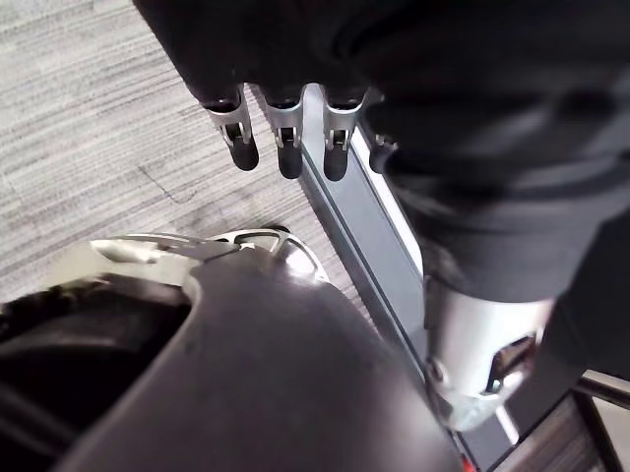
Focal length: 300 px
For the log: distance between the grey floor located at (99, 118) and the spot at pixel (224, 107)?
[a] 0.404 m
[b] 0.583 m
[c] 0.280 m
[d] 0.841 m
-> b
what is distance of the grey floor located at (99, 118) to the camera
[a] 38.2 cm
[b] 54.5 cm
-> b
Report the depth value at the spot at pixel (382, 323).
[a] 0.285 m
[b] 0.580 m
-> b
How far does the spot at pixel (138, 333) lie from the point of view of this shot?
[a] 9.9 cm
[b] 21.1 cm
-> a
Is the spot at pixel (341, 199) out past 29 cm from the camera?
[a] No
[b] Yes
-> b
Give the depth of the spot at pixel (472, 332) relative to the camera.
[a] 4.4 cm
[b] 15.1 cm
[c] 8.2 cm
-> c
